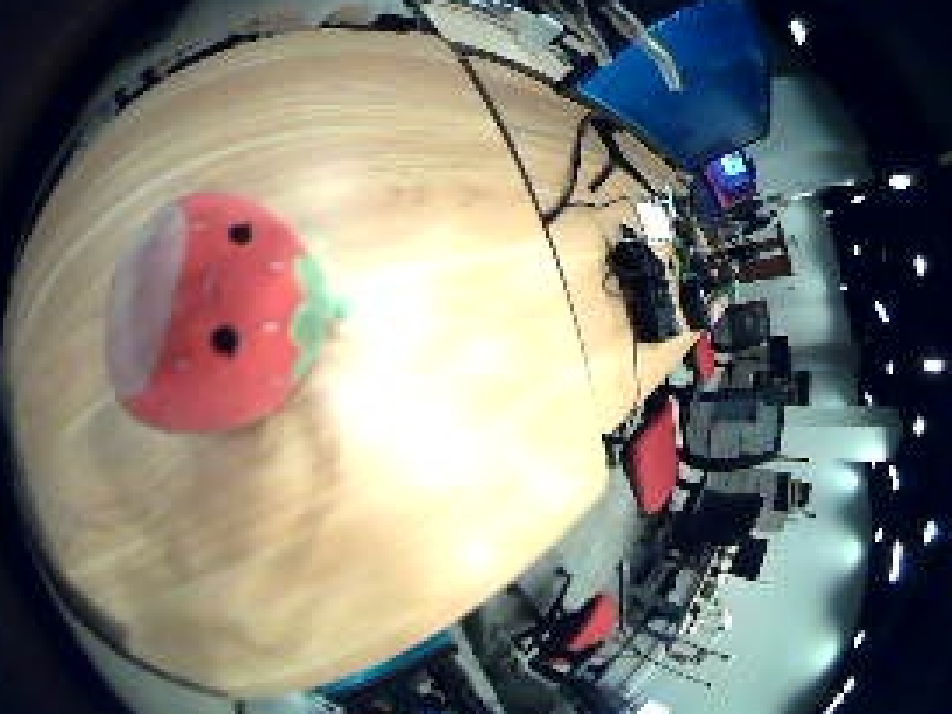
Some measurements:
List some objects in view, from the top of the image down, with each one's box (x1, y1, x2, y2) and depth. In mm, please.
black cable: [542, 112, 592, 224], 348 mm
red chair: [690, 332, 721, 385], 1481 mm
red chair: [623, 396, 679, 514], 938 mm

